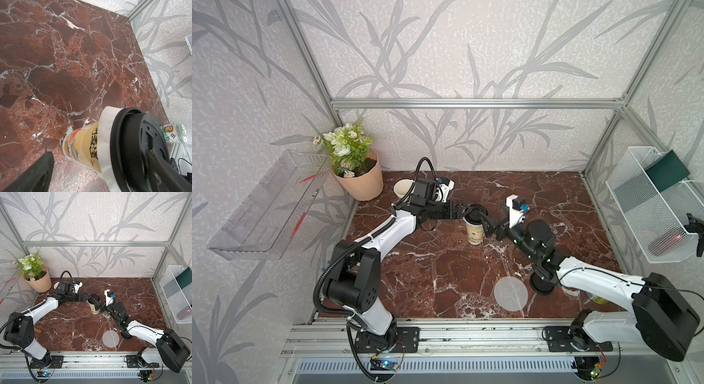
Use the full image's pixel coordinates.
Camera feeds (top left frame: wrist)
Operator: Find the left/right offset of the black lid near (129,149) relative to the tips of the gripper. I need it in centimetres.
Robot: 2.5 centimetres right, roughly.
